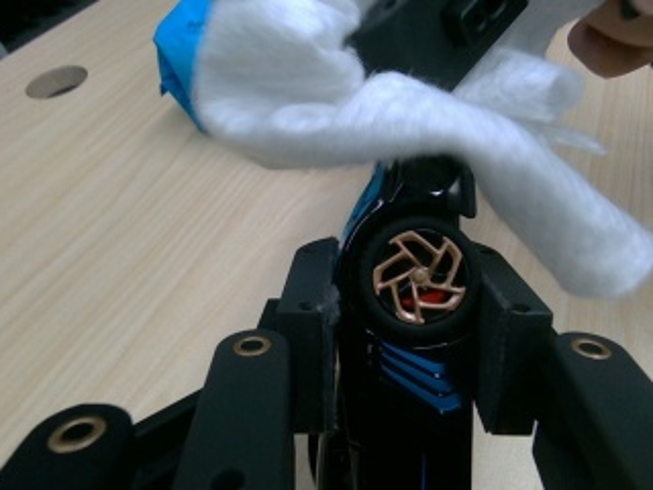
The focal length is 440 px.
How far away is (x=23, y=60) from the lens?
411mm

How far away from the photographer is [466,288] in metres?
0.085

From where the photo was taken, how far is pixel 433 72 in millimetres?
92

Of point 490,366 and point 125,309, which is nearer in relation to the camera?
point 490,366

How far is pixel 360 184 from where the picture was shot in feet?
0.860

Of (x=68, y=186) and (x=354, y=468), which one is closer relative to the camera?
(x=354, y=468)

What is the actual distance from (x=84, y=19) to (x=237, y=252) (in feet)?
1.183

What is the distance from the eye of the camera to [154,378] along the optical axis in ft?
0.667

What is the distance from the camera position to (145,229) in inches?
10.29

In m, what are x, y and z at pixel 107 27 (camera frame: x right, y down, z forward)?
(-0.208, -0.207, 0.433)

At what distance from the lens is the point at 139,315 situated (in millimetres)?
225

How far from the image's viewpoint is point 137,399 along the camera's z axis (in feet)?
0.651

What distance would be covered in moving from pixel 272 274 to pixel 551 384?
176 mm

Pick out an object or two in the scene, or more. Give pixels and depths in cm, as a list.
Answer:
- toy car (411, 307): 8.7 cm

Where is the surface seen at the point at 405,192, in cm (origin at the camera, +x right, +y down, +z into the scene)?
(1.7, -1.1, 9.3)

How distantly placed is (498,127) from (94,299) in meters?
0.220

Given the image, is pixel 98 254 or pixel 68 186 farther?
pixel 68 186

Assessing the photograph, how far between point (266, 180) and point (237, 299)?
0.083 metres
